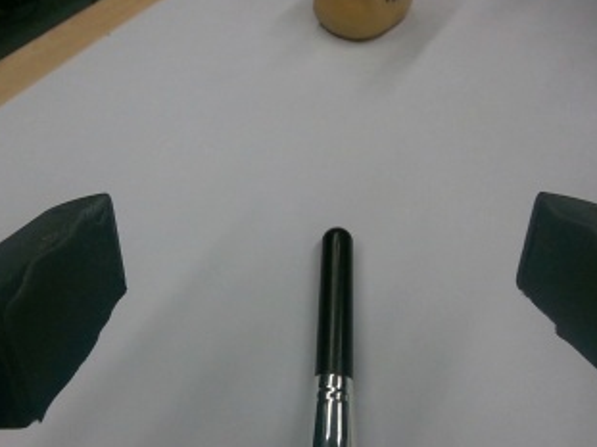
Which is farther away in this picture, the surface at (152, 221) or the surface at (156, 325)? Return JSON. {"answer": "surface at (152, 221)"}
Which is farther away in this picture, the surface at (54, 156) or the makeup brush seen at (334, 319)? Return JSON. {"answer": "surface at (54, 156)"}
Which is farther away in this picture, the surface at (528, 60) or the surface at (448, 305)? Return JSON. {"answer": "surface at (528, 60)"}
Which is farther away in this picture, the surface at (256, 233) or the surface at (219, 81)? Return JSON. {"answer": "surface at (219, 81)"}
